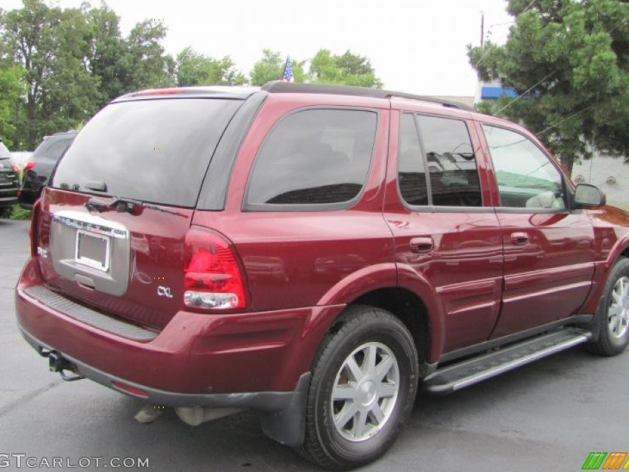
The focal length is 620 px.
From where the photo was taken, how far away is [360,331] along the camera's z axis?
298cm

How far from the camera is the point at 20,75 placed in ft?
76.2

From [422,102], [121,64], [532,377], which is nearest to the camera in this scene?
[422,102]

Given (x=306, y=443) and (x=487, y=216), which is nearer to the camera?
(x=306, y=443)

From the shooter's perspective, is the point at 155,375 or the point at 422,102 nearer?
the point at 155,375

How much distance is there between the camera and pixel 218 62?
150 ft

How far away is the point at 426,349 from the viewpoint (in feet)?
11.3

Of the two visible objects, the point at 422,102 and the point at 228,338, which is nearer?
the point at 228,338

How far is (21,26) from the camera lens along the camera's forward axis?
3319 centimetres

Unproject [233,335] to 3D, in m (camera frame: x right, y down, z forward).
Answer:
(-0.34, 0.42, 2.61)

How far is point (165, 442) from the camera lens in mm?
3393

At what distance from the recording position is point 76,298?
3199mm

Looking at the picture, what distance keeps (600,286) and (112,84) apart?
135ft

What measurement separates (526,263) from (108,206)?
257 cm

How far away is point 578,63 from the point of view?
1124cm

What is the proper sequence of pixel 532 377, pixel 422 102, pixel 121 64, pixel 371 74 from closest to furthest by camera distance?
1. pixel 422 102
2. pixel 532 377
3. pixel 121 64
4. pixel 371 74

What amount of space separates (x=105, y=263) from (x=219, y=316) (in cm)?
74

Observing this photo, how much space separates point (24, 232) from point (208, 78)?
122ft

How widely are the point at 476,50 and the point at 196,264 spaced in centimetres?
1282

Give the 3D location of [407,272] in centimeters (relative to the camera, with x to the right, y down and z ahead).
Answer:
(48, 19, 318)

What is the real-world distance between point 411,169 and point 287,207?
0.92 metres

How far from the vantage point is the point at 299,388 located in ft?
9.19

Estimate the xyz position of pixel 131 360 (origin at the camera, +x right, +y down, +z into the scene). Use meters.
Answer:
(-0.78, 0.53, 2.65)
